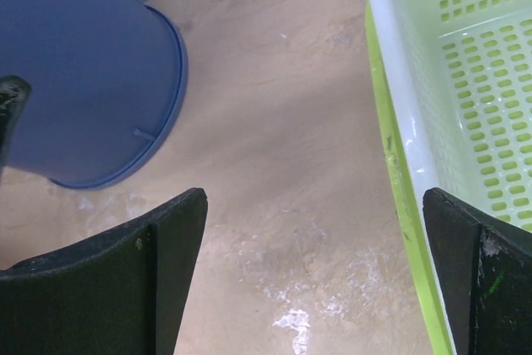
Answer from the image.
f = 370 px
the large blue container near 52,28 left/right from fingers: left by 21.8cm
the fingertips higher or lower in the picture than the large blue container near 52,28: lower
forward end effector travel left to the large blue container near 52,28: 18.8cm
